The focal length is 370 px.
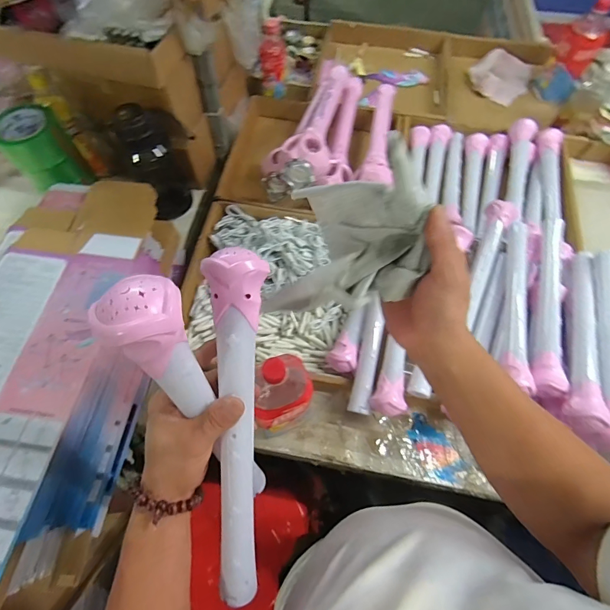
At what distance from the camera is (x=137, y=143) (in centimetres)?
64.8

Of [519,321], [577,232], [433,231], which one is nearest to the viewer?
[433,231]

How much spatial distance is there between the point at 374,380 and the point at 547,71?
0.952m

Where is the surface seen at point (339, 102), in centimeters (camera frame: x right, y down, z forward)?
(7.9, -46.3, 83.9)

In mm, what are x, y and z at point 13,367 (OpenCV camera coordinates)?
(-385, 82, 484)

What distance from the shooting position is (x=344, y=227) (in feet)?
1.015

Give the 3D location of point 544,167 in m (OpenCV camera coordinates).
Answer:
(0.542, -0.311, 0.828)

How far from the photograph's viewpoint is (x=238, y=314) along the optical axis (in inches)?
11.26

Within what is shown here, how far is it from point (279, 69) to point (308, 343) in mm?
660

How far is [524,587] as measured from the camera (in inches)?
9.70

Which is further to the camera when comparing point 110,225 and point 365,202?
point 110,225

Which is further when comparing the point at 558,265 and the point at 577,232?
the point at 577,232

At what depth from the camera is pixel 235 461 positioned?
0.309 meters

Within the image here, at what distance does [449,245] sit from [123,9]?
58.5 centimetres

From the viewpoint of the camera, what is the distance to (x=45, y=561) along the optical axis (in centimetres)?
45.3

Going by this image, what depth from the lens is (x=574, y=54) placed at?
87.2cm

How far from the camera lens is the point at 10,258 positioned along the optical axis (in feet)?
1.829

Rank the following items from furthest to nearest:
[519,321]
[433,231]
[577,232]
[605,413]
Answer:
[577,232] > [519,321] > [605,413] > [433,231]

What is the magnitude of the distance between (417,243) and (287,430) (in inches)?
16.89

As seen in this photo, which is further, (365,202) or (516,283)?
(516,283)

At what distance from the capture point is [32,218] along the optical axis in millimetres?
597

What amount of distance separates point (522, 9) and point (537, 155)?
736 mm

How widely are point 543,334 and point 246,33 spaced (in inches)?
34.26
